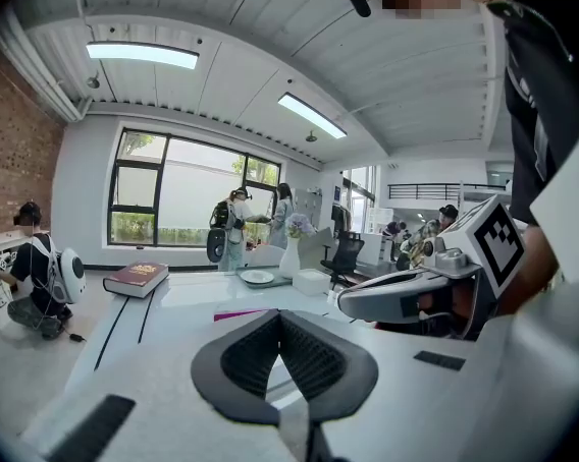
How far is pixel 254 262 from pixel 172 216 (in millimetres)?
2310

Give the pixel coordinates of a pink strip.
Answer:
[242, 313]

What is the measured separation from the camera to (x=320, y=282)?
60.4cm

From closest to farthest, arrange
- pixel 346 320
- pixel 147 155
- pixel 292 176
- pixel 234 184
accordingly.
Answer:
pixel 346 320, pixel 147 155, pixel 234 184, pixel 292 176

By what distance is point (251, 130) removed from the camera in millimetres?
2827

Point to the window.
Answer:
(192,192)

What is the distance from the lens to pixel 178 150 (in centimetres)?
238.3

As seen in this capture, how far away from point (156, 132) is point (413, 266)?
15.505ft

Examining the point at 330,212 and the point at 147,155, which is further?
the point at 330,212

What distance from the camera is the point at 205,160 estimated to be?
108.25 inches

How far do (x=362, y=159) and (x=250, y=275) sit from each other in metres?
3.74

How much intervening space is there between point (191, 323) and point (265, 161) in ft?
12.59

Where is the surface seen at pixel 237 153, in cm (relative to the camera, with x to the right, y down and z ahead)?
(-114.6, -175.1, 312.0)

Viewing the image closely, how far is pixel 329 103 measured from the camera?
1669 mm

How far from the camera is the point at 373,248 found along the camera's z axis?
358.5 cm

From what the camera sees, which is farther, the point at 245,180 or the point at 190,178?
the point at 245,180

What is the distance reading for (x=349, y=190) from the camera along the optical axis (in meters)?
5.37

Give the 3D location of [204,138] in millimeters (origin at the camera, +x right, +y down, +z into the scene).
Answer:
(-1661, -1858, 2553)

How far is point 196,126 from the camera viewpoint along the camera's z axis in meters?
2.22
